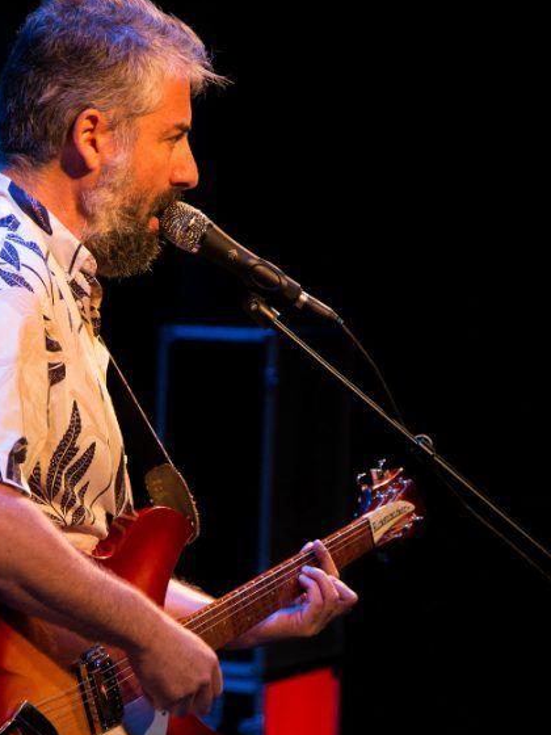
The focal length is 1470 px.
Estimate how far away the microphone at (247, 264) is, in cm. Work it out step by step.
Opposite edges: (172, 203), (338, 323)
Real size parallel to the image plane ≈ 32.1 cm
Size in pixels = √((338 - 172)² + (323 - 203)²) = 205 px
Distance from the camera = focal length · real size / size in pixels = 1470 · 32.1 / 205 = 230.2 cm
